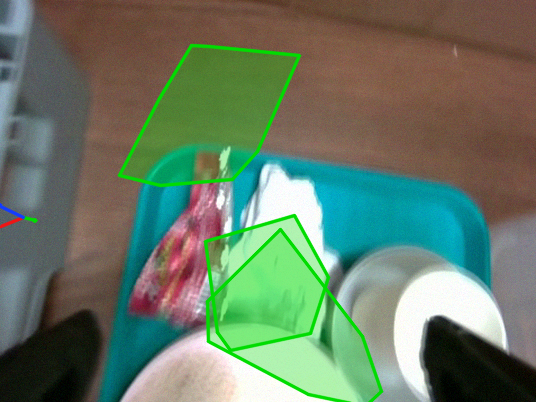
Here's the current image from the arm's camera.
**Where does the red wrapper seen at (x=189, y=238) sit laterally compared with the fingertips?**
Roughly 2.2 inches to the left for the red wrapper seen at (x=189, y=238).

